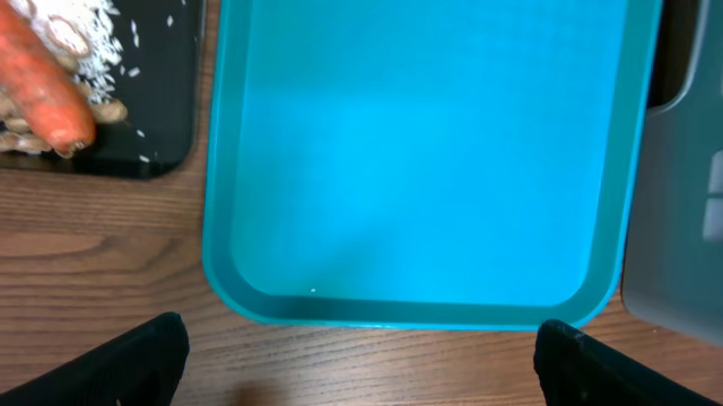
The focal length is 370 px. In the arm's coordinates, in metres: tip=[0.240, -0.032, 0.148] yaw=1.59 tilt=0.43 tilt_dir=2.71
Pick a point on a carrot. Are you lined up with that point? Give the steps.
Carrot: at (36, 82)
Spot straight below the gripper: (316, 238)
Gap right in the picture: about -0.139 m
Gap up in the picture: about 0.087 m
Picture right, in the arm's axes = (cos(yaw), sin(yaw)) = (cos(1.59), sin(1.59)) = (-0.019, 1.000)
Picture up, in the arm's axes = (-sin(yaw), cos(yaw)) = (-1.000, -0.019)
Move = gap right * picture right + gap up * picture up = -0.139 * (-0.019, 1.000) + 0.087 * (-1.000, -0.019) = (-0.084, -0.141) m
Goal = tip + move = (0.240, -0.032) + (-0.084, -0.141) = (0.156, -0.173) m
Distance to move = sqrt((-0.084)^2 + (-0.141)^2) = 0.164 m
Lined up (within 0.02 m)? 0.164 >= 0.02, so no
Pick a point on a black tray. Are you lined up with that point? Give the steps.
Black tray: at (156, 94)
Spot straight below the gripper: (316, 238)
Gap right in the picture: about -0.097 m
Gap up in the picture: about 0.092 m
Picture right, in the arm's axes = (cos(yaw), sin(yaw)) = (cos(1.59), sin(1.59)) = (-0.019, 1.000)
Picture up, in the arm's axes = (-sin(yaw), cos(yaw)) = (-1.000, -0.019)
Move = gap right * picture right + gap up * picture up = -0.097 * (-0.019, 1.000) + 0.092 * (-1.000, -0.019) = (-0.090, -0.099) m
Goal = tip + move = (0.240, -0.032) + (-0.090, -0.099) = (0.150, -0.131) m
Distance to move = sqrt((-0.090)^2 + (-0.099)^2) = 0.134 m
Lined up (within 0.02 m)? 0.134 >= 0.02, so no
